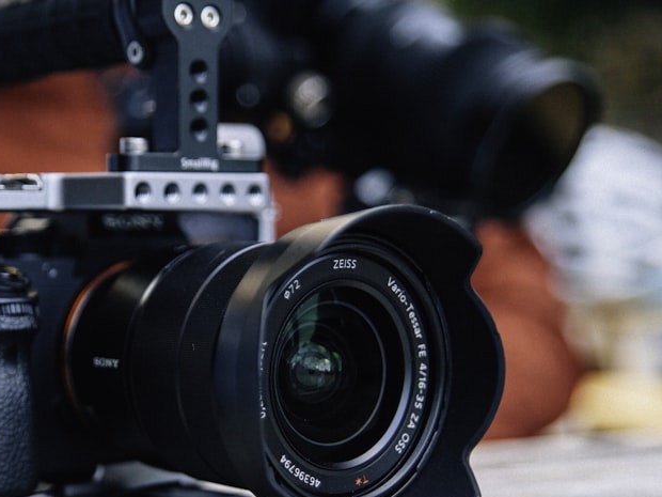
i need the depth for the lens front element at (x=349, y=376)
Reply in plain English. The distance from the camera to the lens front element at (x=349, y=376) is 571 mm.
